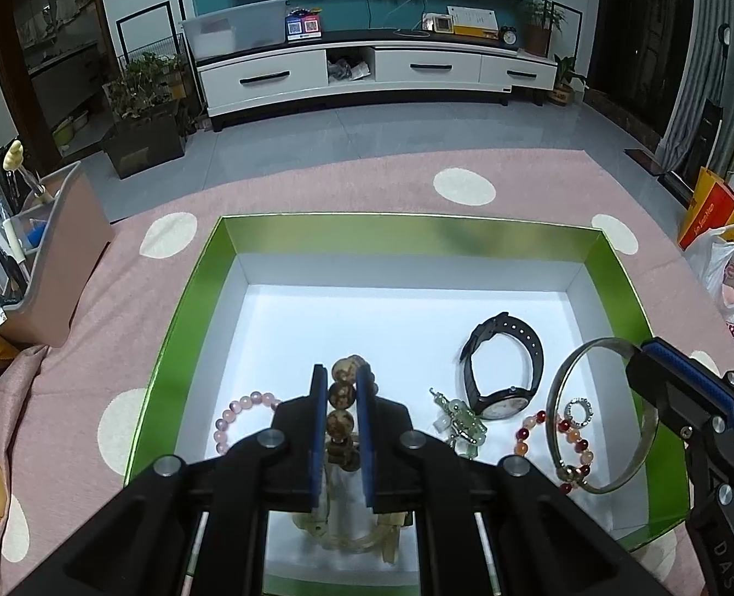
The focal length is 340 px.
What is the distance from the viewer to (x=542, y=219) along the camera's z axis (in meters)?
0.319

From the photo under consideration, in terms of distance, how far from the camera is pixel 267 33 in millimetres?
1120

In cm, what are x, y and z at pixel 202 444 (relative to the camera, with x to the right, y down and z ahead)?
(-9.8, 9.1, 17.4)

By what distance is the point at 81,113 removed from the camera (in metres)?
1.897

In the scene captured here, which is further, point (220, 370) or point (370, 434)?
point (220, 370)

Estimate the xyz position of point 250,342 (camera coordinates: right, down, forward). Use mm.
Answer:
(-83, 32, 228)

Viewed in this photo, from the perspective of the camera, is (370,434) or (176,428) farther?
(176,428)

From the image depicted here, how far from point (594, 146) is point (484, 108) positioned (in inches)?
27.22

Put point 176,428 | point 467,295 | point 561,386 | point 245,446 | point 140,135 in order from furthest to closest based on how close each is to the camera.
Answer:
1. point 140,135
2. point 467,295
3. point 176,428
4. point 561,386
5. point 245,446

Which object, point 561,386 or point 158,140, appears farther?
point 158,140

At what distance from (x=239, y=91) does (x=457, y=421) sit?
5.351 feet

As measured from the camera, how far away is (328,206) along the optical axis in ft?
1.054

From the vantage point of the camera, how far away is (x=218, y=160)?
48.89 inches

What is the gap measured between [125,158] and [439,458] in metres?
1.703

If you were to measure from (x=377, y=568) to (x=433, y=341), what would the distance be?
0.153m

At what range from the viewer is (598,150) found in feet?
4.692

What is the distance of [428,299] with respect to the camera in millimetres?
250

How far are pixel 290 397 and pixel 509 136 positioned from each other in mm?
1650

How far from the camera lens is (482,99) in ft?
5.346

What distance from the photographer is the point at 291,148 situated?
4.189 feet

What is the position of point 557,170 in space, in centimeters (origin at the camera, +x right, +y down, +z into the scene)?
(26.3, -17.0, 38.2)

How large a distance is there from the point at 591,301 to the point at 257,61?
5.174ft

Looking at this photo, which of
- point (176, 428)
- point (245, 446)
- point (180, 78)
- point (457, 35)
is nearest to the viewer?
point (245, 446)
